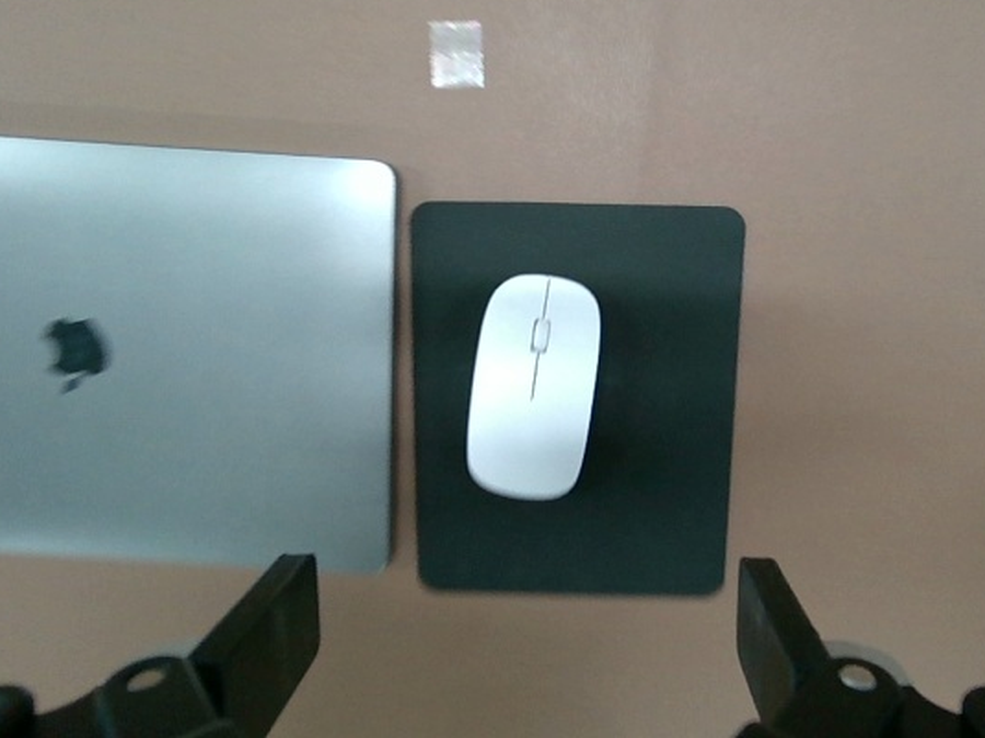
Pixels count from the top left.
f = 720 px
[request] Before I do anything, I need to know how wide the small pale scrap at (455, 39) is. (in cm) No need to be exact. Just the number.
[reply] 2
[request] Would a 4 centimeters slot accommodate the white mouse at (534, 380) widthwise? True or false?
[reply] false
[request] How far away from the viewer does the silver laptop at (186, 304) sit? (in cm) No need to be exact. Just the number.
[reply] 35
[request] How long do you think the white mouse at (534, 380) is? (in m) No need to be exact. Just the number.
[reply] 0.11
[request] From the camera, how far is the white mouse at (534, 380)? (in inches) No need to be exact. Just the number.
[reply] 14
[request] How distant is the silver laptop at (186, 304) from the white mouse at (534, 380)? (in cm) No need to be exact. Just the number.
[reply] 17
